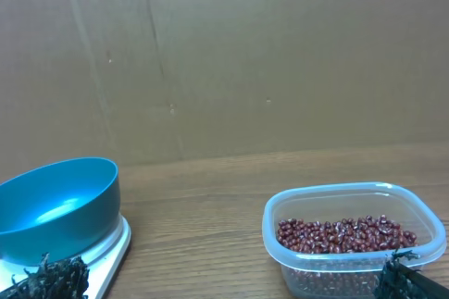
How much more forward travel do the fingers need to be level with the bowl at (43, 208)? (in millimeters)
Approx. 278 mm
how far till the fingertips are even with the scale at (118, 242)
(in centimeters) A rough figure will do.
Approx. 23 cm
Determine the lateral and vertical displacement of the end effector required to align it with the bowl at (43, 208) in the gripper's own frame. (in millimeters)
Left: 266 mm; down: 156 mm
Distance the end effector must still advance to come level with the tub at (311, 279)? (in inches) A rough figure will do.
Approx. 5 in
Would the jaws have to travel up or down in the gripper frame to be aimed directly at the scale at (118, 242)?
Down
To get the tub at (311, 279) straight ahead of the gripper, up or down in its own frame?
Down
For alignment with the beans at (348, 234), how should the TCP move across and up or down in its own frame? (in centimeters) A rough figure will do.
Right: 12 cm; down: 13 cm
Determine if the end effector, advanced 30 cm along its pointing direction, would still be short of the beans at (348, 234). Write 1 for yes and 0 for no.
0
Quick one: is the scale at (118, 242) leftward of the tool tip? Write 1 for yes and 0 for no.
1
